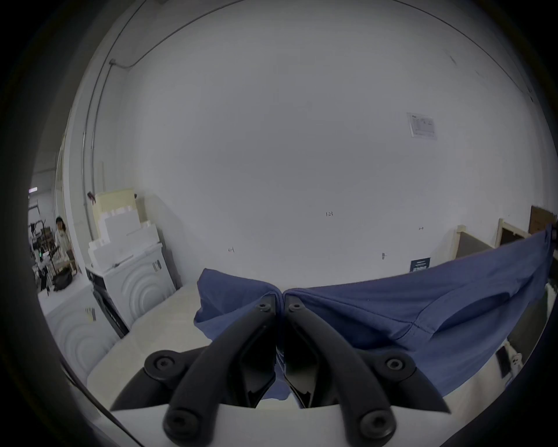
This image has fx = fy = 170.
> Work out how far the surface at 259,100 is from the camera's viewpoint. Give it in centimeters.
78.4 cm
> From where the camera is, is the surface at 223,99 the more distant one compared to the surface at 150,227? (yes/no)
No
> Estimate the distance between the camera and the surface at 247,156. Give it in centimeters.
89.1 cm
> what's the gap in depth from the surface at 357,93 to the surface at 207,234
Give it in centimeters.
41.9 cm
